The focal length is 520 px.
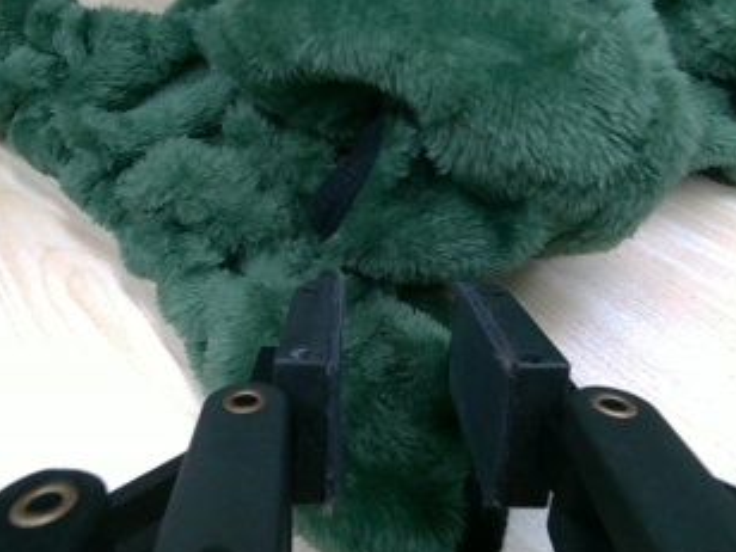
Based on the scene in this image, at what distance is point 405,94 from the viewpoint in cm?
11.2

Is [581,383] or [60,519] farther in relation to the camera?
[581,383]

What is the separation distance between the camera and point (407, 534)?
79 millimetres

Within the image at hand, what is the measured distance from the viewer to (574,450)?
64 mm

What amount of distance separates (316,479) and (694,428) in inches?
3.93

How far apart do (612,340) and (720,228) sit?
0.050 metres

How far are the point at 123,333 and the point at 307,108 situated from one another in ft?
0.274

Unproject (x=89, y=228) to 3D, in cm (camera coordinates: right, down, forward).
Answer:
(-9.1, -1.6, 16.6)

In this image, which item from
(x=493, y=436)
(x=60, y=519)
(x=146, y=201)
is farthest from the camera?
(x=146, y=201)

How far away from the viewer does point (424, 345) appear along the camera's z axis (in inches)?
3.85

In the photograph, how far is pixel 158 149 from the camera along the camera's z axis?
0.140 m

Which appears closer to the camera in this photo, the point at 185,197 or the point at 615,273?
the point at 185,197

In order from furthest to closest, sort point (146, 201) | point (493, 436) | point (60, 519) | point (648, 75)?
point (146, 201) → point (648, 75) → point (493, 436) → point (60, 519)

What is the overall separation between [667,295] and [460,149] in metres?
0.076

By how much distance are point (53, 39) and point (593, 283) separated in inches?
7.22

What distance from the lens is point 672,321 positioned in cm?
13.9

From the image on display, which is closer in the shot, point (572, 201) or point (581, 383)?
point (572, 201)

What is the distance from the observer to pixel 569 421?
67 mm

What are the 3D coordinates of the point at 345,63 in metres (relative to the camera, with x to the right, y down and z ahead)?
(-0.005, -0.047, 0.114)

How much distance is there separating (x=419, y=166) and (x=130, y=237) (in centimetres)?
8.1

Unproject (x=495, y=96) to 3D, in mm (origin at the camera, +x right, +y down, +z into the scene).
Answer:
(26, -36, 107)

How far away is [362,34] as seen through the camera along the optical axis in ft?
0.368

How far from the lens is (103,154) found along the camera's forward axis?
14.6cm
